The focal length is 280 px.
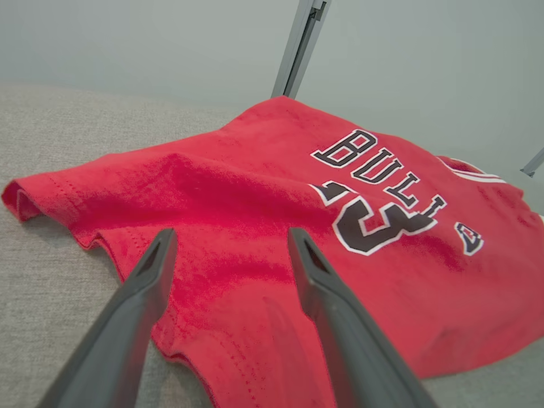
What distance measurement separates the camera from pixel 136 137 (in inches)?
9.37

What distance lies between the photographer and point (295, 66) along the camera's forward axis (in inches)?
26.23

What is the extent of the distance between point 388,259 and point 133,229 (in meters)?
0.170

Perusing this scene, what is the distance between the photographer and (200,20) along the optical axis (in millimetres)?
530

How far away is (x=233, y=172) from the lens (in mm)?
178

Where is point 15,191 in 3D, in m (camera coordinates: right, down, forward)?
(-0.141, -0.007, 0.134)

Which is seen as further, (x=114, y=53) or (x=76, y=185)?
(x=114, y=53)

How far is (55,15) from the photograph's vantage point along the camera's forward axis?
445 mm

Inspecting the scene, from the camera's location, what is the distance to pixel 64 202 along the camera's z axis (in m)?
0.133

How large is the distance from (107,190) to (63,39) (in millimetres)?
528

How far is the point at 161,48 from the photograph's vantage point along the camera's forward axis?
53.6 centimetres

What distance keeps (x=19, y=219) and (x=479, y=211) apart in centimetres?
37.1

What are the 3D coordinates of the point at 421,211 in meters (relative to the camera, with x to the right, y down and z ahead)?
(0.125, 0.006, 0.247)

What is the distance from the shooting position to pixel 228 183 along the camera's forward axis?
17.6 centimetres

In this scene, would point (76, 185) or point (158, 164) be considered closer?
point (76, 185)

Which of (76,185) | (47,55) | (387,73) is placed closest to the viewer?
(76,185)

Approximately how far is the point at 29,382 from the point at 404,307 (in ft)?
0.638

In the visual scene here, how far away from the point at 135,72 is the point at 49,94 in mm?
311

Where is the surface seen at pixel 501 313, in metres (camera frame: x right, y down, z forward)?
(0.154, 0.073, 0.194)

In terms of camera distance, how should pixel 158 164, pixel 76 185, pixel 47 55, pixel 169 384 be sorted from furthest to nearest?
pixel 47 55 > pixel 158 164 > pixel 76 185 > pixel 169 384

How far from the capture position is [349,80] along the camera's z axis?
2.367 feet

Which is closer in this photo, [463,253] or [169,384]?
[169,384]

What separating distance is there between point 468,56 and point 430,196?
717 millimetres
